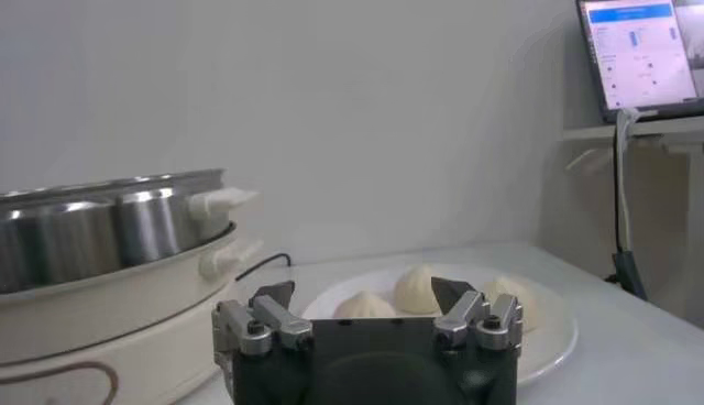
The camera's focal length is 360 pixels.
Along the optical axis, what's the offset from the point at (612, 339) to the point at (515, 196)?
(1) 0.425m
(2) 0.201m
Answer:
1
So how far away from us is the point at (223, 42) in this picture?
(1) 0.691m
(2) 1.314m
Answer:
1
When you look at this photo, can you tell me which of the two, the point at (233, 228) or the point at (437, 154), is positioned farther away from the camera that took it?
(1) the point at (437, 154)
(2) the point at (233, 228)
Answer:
1
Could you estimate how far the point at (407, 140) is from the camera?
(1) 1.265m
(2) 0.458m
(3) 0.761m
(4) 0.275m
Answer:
3
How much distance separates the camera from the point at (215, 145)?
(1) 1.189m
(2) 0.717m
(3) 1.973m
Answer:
2
